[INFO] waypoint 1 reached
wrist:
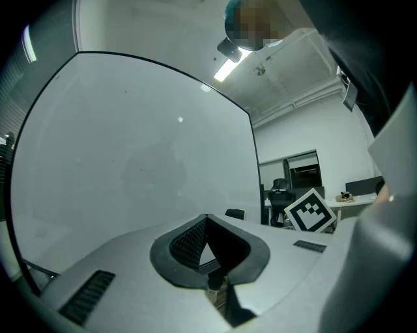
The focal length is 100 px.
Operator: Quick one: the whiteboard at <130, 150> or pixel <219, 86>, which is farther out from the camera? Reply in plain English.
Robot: Comparing how far pixel <219, 86> and the whiteboard at <130, 150> are from the camera, the farther is pixel <219, 86>.
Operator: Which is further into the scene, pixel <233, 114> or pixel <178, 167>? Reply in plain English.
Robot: Measured from the camera, the farther of pixel <233, 114> and pixel <178, 167> is pixel <233, 114>.
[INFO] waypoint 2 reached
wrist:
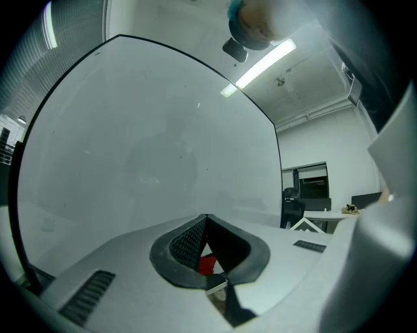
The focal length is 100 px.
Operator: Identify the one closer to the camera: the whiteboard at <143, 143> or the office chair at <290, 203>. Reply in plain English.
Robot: When the whiteboard at <143, 143> and the office chair at <290, 203> are compared by distance to the camera, the closer is the whiteboard.
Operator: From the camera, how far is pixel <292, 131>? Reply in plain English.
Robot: In this image, the depth of pixel <292, 131> is roughly 2.598 m.
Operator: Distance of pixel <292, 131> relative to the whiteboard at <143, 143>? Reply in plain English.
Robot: In the real scene, the whiteboard at <143, 143> and pixel <292, 131> are separated by 3.954 m, point to point.
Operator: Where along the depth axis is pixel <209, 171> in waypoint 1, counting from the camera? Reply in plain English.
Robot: The depth of pixel <209, 171> in waypoint 1 is 0.342 m.
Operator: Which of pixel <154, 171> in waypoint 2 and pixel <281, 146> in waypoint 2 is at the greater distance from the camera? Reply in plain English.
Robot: Between pixel <154, 171> in waypoint 2 and pixel <281, 146> in waypoint 2, the object deeper in the scene is pixel <281, 146> in waypoint 2.
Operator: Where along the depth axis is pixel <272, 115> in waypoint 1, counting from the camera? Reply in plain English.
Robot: The camera is separated from pixel <272, 115> in waypoint 1 by 2.694 m.
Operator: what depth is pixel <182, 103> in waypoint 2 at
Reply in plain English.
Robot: The scene depth at pixel <182, 103> in waypoint 2 is 0.237 m.
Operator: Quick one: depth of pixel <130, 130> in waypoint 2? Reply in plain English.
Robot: Along the camera's viewing axis, pixel <130, 130> in waypoint 2 is 0.162 m out.
